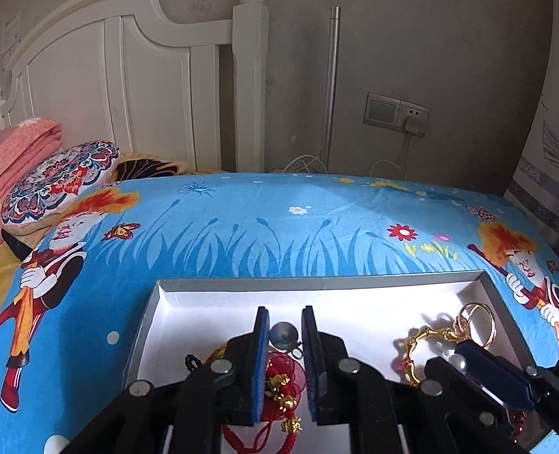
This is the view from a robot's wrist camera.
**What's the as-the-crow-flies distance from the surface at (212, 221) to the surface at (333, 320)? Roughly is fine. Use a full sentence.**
The distance separating the surface at (212, 221) and the surface at (333, 320) is roughly 18 cm.

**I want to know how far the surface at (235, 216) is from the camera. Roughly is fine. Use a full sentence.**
The distance from the camera to the surface at (235, 216) is 31 cm.

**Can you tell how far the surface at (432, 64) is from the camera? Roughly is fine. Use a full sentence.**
The distance between the lens and the surface at (432, 64) is 52 cm.

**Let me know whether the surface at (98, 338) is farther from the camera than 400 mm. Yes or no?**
no

